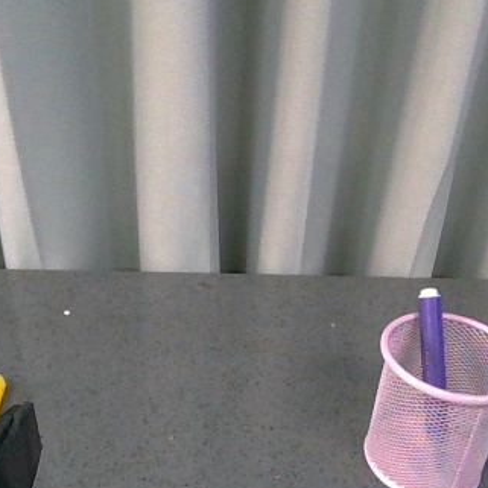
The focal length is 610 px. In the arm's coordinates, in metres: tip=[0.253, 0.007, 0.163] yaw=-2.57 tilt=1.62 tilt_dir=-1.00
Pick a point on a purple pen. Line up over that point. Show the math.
Purple pen: at (429, 300)
Spot straight below the gripper: below the picture
Error right in the picture ≈ 0.132 m
Error up in the picture ≈ 0.275 m
Picture right, in the arm's axes = (cos(yaw), sin(yaw)) = (cos(-2.57), sin(-2.57)) = (-0.841, -0.541)
Picture up, in the arm's axes = (-sin(yaw), cos(yaw)) = (0.541, -0.841)
Move = error right · picture right + error up · picture up = 0.132 · (-0.841, -0.541) + 0.275 · (0.541, -0.841) = (0.038, -0.303) m
New position = tip + move = (0.253, 0.007) + (0.038, -0.303) = (0.291, -0.296) m
Distance to move = √(0.038² + (-0.303)²) = 0.305 m
Lined up before the move (within 0.02 m)? 0.305 ≥ 0.02, so no
